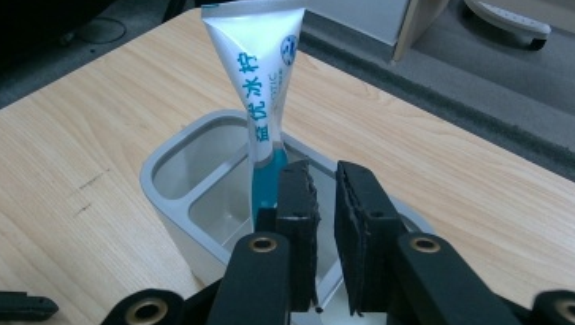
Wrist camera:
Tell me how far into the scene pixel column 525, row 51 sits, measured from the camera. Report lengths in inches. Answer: 59.6 inches
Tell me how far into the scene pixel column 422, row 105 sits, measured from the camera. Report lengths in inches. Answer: 50.3 inches
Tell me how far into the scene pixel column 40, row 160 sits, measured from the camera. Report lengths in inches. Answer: 12.5 inches
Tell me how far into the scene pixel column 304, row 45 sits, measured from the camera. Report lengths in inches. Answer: 59.6 inches
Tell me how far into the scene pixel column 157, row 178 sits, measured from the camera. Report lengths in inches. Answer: 7.3 inches
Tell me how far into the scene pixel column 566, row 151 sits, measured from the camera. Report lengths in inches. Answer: 45.8 inches
